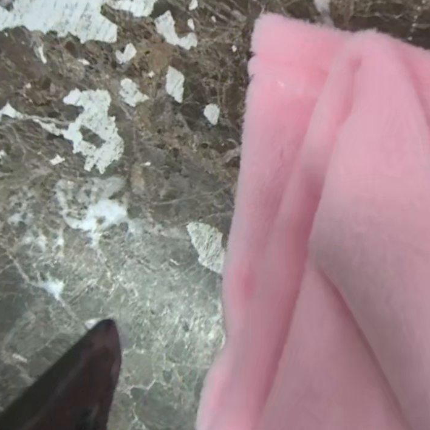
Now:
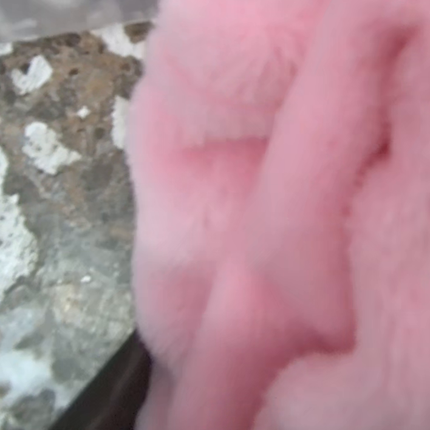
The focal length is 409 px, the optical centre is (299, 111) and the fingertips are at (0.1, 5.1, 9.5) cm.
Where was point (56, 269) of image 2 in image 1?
[132, 157]
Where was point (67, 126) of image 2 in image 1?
[142, 81]
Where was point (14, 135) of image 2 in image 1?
[115, 84]
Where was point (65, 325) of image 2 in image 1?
[136, 188]
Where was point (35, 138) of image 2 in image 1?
[125, 87]
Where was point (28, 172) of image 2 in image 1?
[121, 104]
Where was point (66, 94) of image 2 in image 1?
[142, 64]
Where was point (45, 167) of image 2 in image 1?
[130, 102]
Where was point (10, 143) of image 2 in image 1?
[113, 88]
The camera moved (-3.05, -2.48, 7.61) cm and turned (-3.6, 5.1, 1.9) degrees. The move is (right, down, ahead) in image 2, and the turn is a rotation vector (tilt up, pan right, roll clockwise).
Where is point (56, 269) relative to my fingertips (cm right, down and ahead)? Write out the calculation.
In image 1: (132, 157)
Lens distortion: small
Without the rotation = (132, 157) rotated by (3.6, -5.1, -1.9) degrees = (90, 139)
Shift in y = 139 - 269 = -130 px
Pixels from centre = 139 - 111 = 28 px
Depth = (focal length * move down - pixels from centre * move ahead) / shift = (409 * (-2.48) - 28 * 7.61) / (-130) = (-1014.32 - 213.08) / (-130) = -1227.4 / (-130) = 9.4 cm
Right of the camera ≈ -5.6 cm
Down from the camera ≈ 3.4 cm
From the fingertips = (right, down, depth) - fingertips = (-5.6, 3.4, 9.4) - (0.1, 5.1, 9.5) = (-5.7, -1.7, -0.1) cm
Is that point where the fingertips would close? no
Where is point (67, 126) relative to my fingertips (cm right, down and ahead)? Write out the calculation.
In image 1: (142, 81)
Lens distortion: small
Without the rotation = (142, 81) rotated by (3.6, -5.1, -1.9) degrees = (96, 59)
Shift in y = 59 - 126 = -67 px
Pixels from centre = 59 - 111 = -52 px
Depth = (focal length * move down - pixels from centre * move ahead) / shift = (409 * (-2.48) - (-52) * 7.61) / (-67) = (-1014.32 - (-395.72)) / (-67) = -618.6 / (-67) = 9.2 cm
Right of the camera = (x - centre x) * depth / focal length = (67 - 299) * 9.2 / 409 = -5.2 cm
Down from the camera = (y - centre y) * depth / focal length = (126 - 111) * 9.2 / 409 = 0.3 cm
From the fingertips = (right, down, depth) - fingertips = (-5.2, 0.3, 9.2) - (0.1, 5.1, 9.5) = (-5.3, -4.8, -0.3) cm
Is that point where the fingertips would close? no
